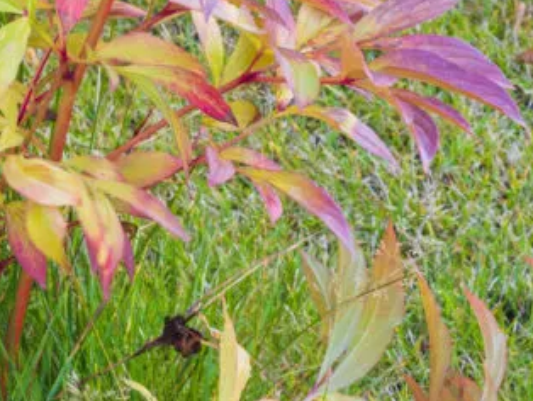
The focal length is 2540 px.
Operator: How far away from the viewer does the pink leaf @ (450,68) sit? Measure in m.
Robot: 1.30
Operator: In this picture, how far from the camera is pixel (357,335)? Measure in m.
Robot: 1.47
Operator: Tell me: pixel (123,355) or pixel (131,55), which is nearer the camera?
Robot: pixel (131,55)
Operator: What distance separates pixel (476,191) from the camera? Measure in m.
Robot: 2.05
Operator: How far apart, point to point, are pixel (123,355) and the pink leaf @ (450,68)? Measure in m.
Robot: 0.39
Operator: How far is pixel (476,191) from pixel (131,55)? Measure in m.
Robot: 0.84
